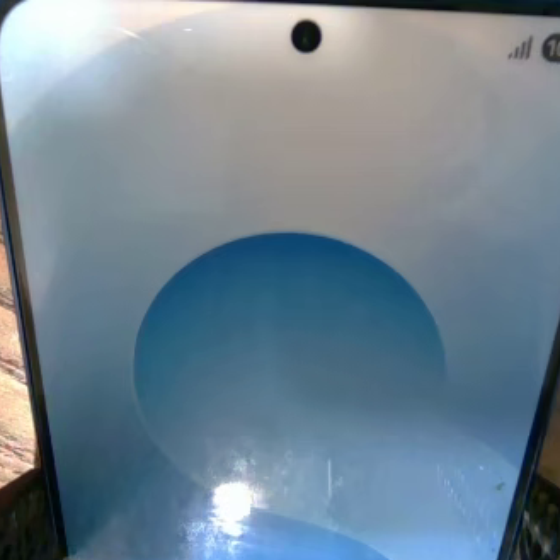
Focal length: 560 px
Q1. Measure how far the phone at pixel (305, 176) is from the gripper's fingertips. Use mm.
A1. Roughly 57 millimeters

